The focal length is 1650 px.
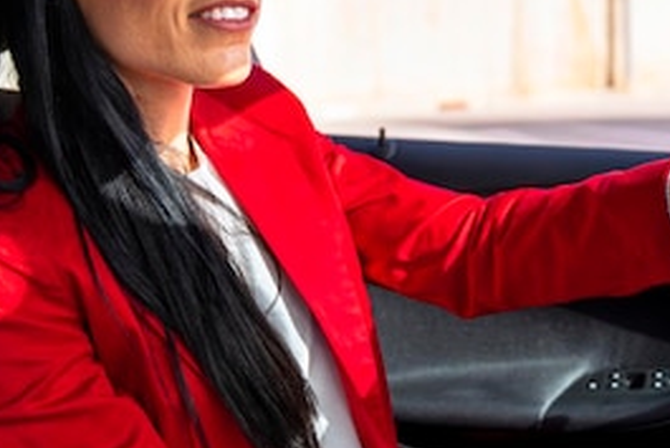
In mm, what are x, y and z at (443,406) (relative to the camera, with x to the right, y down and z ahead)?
(159, 265, 2411)

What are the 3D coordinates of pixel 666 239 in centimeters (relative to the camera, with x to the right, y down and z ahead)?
(34, 2, 168)

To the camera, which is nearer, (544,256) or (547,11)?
(544,256)

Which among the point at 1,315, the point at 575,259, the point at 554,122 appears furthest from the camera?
the point at 554,122

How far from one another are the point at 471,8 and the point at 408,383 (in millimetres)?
12988

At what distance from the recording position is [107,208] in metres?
1.56

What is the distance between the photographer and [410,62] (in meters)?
14.8

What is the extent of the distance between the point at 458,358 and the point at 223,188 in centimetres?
80

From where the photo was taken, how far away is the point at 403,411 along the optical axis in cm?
241

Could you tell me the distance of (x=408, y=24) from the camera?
591 inches

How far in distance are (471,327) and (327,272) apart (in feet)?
2.56

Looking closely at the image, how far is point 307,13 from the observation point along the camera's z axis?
14.9 m

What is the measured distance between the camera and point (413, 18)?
49.2ft

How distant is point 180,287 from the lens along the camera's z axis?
1.55 metres

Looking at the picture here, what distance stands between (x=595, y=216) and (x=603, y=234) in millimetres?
23

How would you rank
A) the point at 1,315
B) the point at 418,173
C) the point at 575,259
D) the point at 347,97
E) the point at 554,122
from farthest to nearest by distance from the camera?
the point at 347,97 → the point at 554,122 → the point at 418,173 → the point at 575,259 → the point at 1,315

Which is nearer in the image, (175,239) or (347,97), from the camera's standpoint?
(175,239)

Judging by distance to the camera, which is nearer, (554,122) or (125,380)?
(125,380)

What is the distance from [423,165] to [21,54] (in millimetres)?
1111

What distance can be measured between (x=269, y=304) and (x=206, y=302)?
12 cm

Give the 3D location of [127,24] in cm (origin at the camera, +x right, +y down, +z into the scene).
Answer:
(-20, -19, 158)

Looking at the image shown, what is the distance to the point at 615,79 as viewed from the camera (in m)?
14.2

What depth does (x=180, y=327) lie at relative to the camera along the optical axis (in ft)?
5.07
